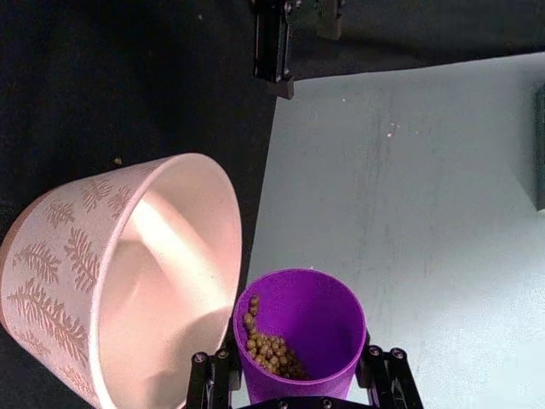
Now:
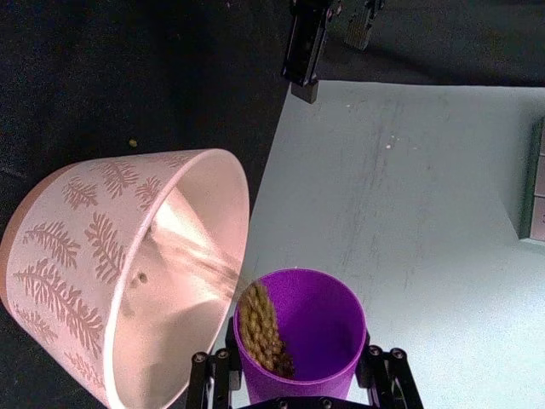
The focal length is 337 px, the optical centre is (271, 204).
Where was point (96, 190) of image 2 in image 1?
[74, 207]
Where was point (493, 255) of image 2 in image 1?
[512, 230]
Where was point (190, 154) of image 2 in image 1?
[161, 161]
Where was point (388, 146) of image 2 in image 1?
[389, 135]
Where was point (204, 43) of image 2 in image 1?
[180, 56]
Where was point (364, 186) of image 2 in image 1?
[369, 177]
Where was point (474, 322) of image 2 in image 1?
[502, 302]
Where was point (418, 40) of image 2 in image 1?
[404, 25]
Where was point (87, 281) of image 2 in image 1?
[68, 294]
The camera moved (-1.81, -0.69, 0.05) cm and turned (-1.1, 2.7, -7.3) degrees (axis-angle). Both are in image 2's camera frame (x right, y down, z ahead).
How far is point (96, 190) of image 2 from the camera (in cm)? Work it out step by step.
Match in image 1: (74, 207)
Lens distortion: small
Without the rotation = (74, 207) rotated by (1.1, -2.7, 7.3) degrees = (54, 174)
Parallax in x = 54 − 96 = -42 px
Pixels from centre = 54 − 271 = -217 px
Depth = (focal length × move right − pixels from centre × move ahead) ÷ parallax = (337 × (-1.81) − (-217) × 0.05) ÷ (-42) = (-609.97 − (-10.85)) ÷ (-42) = -599.12 ÷ (-42) = 14.3 cm
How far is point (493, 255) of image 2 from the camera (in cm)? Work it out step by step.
Match in image 1: (512, 230)
Lens distortion: small
Without the rotation = (512, 230) rotated by (1.1, -2.7, 7.3) degrees = (484, 251)
Parallax in x = 484 − 493 = -9 px, too small to triangulate
Depth by eye ≈ 68.6 cm
